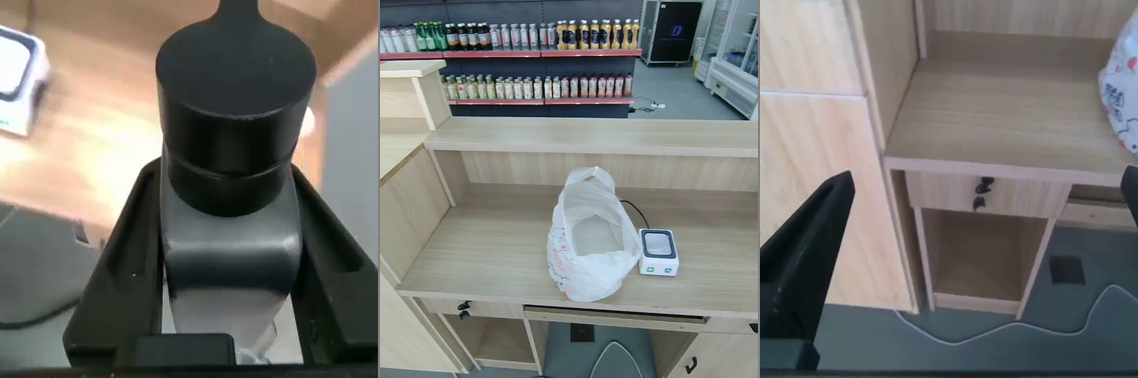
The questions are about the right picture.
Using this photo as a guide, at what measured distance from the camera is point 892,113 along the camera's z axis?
1.820 feet

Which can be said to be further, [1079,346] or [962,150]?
[1079,346]

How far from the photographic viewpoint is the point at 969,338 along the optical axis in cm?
92.6

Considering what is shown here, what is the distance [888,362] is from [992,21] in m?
0.875

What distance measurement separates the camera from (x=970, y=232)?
3.322 feet

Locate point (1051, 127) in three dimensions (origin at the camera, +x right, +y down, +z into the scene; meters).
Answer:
(0.168, -0.099, 0.557)

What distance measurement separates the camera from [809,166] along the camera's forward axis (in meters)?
0.544

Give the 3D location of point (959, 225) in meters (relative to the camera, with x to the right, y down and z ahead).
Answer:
(0.035, 0.111, 1.027)

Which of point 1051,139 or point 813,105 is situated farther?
point 1051,139

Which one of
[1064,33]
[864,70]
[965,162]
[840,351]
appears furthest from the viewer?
[840,351]

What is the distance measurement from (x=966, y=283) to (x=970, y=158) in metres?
0.508

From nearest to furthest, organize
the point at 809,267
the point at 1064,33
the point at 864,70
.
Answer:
the point at 809,267
the point at 864,70
the point at 1064,33

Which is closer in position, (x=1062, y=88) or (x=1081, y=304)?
(x=1062, y=88)

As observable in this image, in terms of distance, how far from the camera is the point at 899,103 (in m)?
0.585

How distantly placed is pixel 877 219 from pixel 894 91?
9.05 inches

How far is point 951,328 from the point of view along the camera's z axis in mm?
944

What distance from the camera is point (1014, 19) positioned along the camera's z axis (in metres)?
0.733

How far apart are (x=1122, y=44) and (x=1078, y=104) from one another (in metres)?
0.112

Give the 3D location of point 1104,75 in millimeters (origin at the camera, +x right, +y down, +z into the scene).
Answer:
(273, -197, 594)

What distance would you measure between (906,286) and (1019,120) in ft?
1.545

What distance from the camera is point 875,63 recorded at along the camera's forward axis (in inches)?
17.73

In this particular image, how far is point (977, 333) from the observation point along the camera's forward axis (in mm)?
934

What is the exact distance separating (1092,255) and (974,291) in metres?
0.417
